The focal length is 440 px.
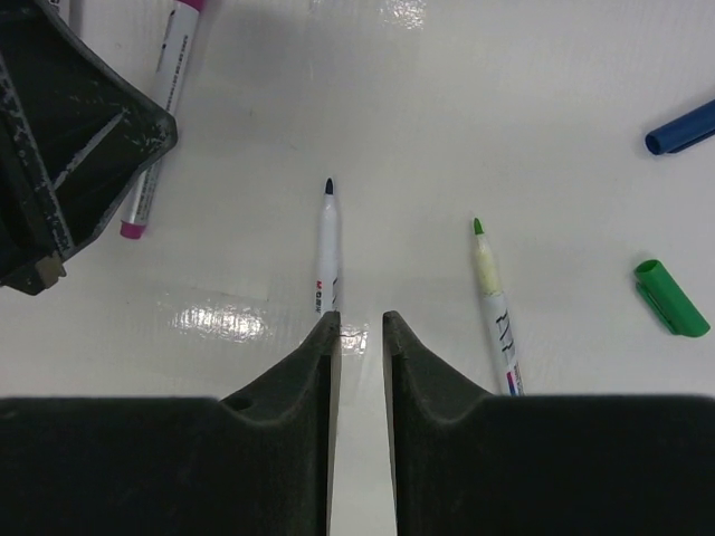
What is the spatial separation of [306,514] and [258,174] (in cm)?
14.9

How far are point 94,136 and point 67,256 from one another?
1.52 inches

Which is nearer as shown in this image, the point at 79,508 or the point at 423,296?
the point at 79,508

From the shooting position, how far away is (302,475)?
71mm

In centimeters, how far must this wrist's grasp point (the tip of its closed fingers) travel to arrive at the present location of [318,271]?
5.6

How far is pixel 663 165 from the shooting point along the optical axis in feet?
0.623

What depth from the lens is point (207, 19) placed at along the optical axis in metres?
0.179

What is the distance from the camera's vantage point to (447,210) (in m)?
0.196

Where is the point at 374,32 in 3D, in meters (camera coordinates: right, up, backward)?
(0.004, 0.099, -0.179)

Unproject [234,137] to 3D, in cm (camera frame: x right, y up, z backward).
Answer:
(-5.7, 5.9, -19.0)

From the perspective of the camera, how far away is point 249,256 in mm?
203

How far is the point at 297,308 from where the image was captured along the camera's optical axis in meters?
0.208

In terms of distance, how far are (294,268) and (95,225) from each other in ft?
0.284

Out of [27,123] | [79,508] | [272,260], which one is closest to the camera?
[79,508]

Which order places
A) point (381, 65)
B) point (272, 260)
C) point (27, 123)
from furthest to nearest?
point (272, 260) > point (381, 65) > point (27, 123)

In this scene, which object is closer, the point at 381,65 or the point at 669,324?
the point at 381,65

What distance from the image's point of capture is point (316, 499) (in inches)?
3.50

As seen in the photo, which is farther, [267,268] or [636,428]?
[267,268]

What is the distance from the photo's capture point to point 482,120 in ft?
0.613

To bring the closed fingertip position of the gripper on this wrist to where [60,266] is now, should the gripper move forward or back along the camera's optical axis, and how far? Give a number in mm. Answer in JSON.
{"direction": "back", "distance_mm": 36}

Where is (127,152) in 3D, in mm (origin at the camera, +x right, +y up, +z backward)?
(-85, 43, -155)

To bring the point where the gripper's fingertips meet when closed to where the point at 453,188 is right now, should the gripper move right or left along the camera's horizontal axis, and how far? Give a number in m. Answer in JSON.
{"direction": "right", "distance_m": 0.040}

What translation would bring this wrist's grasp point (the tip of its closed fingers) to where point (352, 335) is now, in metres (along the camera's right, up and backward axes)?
(-0.005, -0.014, -0.062)

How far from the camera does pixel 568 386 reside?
0.714 ft

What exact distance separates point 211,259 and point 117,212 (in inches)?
1.85

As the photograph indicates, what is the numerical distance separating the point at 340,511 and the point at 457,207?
173mm

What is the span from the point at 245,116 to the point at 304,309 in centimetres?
9.0
